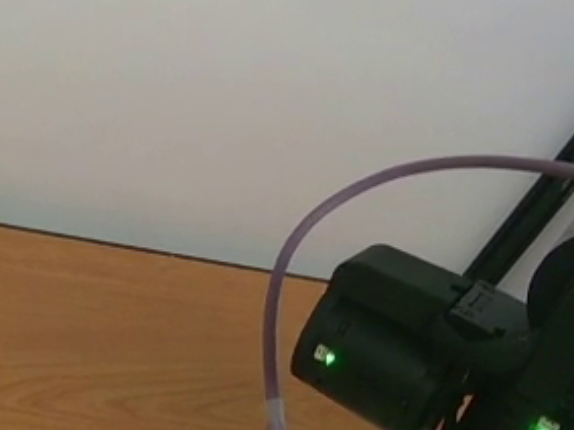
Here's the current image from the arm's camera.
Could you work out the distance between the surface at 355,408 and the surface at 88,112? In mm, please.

425 millimeters.

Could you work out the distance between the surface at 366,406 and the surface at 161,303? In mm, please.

393 millimeters.

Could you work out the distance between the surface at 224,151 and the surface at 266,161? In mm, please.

51 millimeters.

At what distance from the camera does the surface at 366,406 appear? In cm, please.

33.2 centimeters.

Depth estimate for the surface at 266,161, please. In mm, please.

788 millimeters.

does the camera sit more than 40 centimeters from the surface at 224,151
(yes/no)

Yes.

